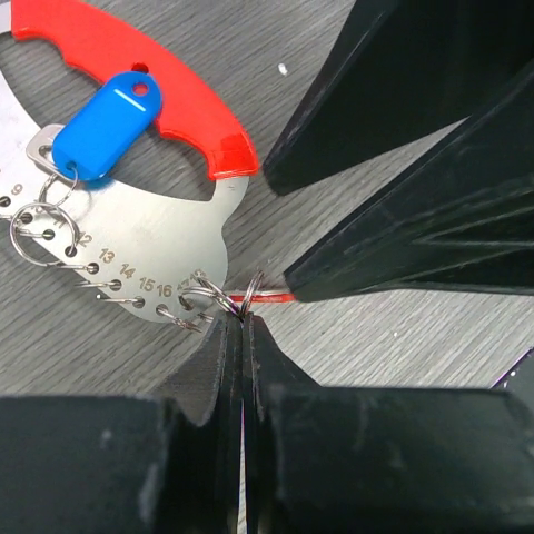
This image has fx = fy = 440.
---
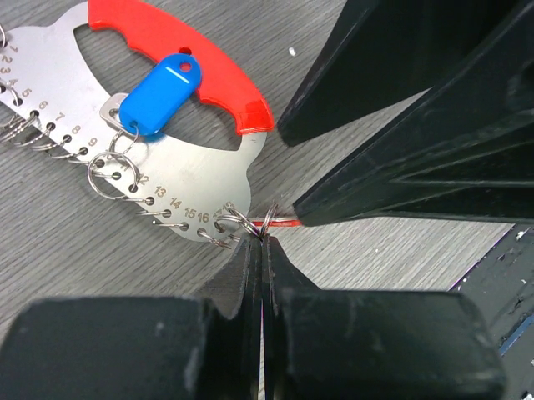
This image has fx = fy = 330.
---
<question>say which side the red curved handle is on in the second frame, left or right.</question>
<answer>left</answer>
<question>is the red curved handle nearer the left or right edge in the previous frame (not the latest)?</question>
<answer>left</answer>
